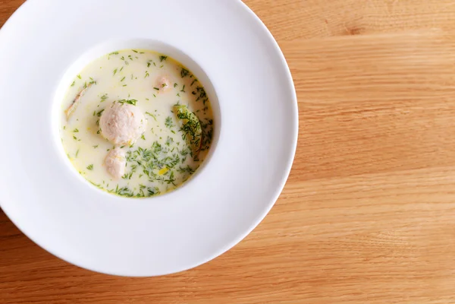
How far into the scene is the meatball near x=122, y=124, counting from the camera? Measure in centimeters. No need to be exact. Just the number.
57
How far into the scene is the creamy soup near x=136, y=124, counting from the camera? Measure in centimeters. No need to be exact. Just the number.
58
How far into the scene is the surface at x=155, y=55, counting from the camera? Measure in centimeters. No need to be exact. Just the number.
60
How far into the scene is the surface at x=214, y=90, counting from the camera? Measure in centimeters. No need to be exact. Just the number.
58
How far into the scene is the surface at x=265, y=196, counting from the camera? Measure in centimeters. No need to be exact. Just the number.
57
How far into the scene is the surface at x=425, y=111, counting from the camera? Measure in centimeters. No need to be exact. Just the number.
67
